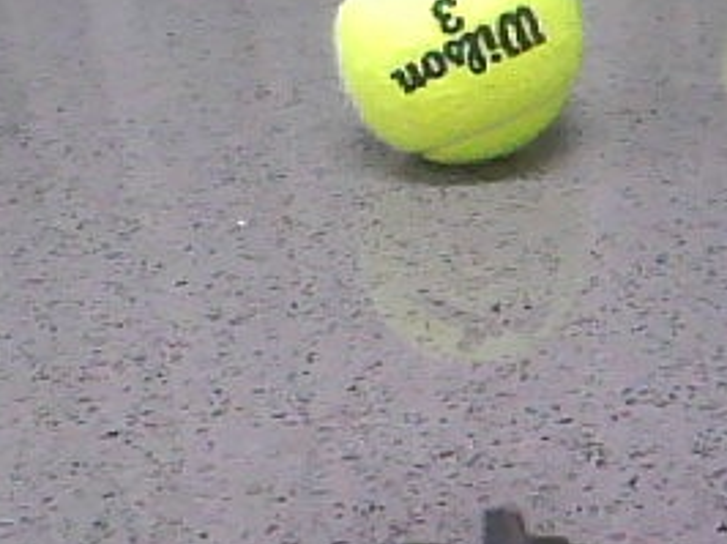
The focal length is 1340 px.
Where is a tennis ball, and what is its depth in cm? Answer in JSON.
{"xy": [460, 36], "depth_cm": 34.3}
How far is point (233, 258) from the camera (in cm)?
33.5
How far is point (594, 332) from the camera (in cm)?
29.0
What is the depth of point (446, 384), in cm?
27.4
